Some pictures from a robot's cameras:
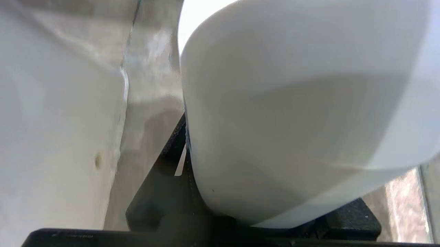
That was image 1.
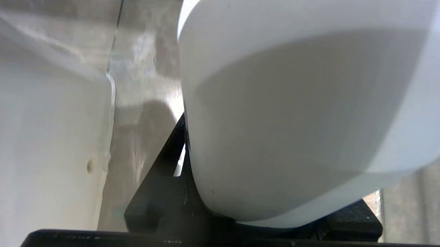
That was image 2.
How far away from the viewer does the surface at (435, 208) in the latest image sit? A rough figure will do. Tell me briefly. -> I'd estimate 28 centimetres.
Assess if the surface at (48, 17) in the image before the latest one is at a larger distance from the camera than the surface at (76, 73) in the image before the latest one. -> Yes.
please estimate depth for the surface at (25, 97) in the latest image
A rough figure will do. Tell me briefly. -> Estimated at 18 centimetres.
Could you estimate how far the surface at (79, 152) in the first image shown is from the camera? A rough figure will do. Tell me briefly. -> Around 21 centimetres.
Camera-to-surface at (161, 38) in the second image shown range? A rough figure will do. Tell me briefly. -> I'd say 35 centimetres.
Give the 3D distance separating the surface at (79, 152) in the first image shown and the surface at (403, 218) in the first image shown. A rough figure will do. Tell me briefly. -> roughly 34 centimetres
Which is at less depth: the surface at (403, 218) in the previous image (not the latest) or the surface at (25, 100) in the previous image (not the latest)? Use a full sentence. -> The surface at (25, 100) in the previous image (not the latest) is the nearer one.
